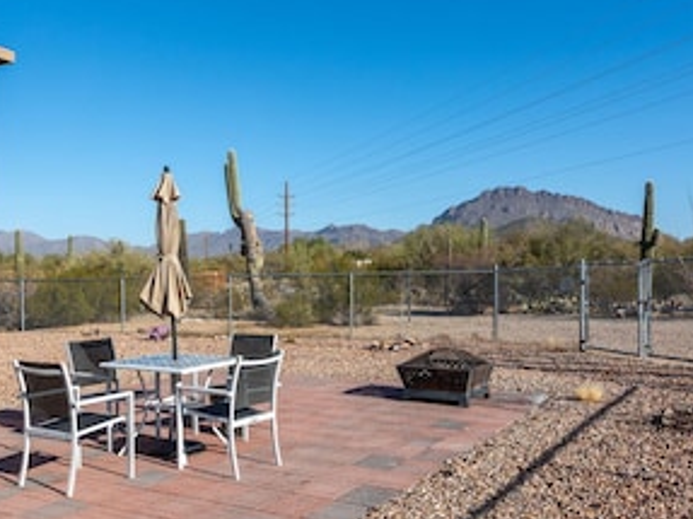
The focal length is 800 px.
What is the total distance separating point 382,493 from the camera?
572 centimetres

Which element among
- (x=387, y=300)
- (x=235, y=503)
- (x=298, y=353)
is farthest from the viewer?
(x=387, y=300)

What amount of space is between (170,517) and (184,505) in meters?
0.26

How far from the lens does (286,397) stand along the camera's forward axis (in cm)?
994

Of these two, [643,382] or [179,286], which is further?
[643,382]

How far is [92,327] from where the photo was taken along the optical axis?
20.9 m

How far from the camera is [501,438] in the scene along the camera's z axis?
7.70 meters

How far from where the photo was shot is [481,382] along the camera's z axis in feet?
31.7

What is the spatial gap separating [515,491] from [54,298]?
60.0ft

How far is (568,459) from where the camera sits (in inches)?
266

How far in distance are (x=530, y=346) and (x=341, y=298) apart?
796cm

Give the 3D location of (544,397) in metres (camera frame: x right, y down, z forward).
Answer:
(2.40, 1.68, 9.96)

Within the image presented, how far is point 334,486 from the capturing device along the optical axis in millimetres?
5888

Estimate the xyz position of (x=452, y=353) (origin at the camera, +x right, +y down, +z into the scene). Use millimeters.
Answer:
(1337, 1203, 10312)

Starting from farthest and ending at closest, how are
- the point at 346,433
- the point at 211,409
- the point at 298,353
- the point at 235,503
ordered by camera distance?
the point at 298,353
the point at 346,433
the point at 211,409
the point at 235,503

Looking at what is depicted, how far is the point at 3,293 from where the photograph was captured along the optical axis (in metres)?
21.8

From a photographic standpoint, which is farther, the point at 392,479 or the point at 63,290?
the point at 63,290

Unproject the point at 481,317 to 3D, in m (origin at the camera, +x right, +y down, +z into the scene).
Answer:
(4.15, 1.80, 25.08)

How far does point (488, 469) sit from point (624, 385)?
523 centimetres

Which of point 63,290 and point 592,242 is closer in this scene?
point 63,290

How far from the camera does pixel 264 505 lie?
538 centimetres

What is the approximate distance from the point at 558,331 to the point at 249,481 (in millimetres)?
15157

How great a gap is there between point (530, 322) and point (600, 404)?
13.9m
